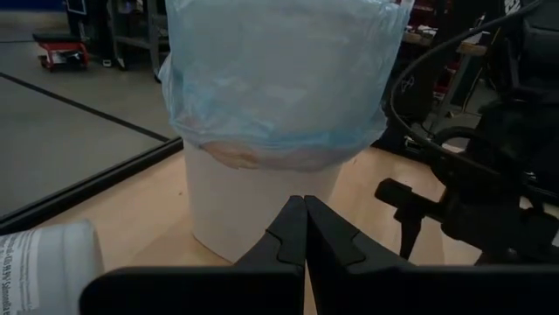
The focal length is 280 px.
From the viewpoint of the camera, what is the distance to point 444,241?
42.5cm

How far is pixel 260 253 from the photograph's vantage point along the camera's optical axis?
0.064m

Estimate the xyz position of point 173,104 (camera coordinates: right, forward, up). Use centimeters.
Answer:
(-9.1, 23.8, 4.7)

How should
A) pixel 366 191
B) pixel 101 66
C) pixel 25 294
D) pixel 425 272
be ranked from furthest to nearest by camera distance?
pixel 101 66
pixel 366 191
pixel 25 294
pixel 425 272

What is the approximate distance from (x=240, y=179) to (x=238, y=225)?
6.0cm

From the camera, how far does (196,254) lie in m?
0.337

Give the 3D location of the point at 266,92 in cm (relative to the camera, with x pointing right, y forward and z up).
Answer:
(-1.1, 21.3, 5.1)

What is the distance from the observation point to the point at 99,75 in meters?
3.186

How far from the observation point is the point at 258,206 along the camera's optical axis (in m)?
0.273

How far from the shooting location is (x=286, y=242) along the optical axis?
0.224ft

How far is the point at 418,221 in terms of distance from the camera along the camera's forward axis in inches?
11.57

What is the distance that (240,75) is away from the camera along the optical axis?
0.216 meters

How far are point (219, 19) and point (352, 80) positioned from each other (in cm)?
10.7

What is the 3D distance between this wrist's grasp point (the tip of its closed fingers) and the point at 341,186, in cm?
42.0

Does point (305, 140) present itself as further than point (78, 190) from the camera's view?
No

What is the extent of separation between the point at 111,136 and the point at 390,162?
6.974 feet

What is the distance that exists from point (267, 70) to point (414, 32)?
8.313 ft

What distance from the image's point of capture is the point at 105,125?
2.253m

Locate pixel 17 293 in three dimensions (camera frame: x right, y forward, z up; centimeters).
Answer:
(-16.1, 17.1, -8.1)

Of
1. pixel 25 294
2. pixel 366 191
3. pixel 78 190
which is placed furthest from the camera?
pixel 366 191

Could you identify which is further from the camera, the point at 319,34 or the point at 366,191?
the point at 366,191

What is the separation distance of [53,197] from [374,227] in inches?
17.34

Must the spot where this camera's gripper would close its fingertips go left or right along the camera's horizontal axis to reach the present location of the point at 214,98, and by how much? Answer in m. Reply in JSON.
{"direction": "left", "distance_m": 0.063}

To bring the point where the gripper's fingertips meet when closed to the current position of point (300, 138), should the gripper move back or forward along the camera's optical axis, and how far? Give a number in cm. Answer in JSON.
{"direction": "forward", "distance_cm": 10.4}

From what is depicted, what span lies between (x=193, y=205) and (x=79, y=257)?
5.08 inches

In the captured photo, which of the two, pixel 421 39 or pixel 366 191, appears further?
pixel 421 39

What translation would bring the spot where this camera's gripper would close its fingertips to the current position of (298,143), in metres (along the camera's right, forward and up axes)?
(0.003, 0.104, 0.032)
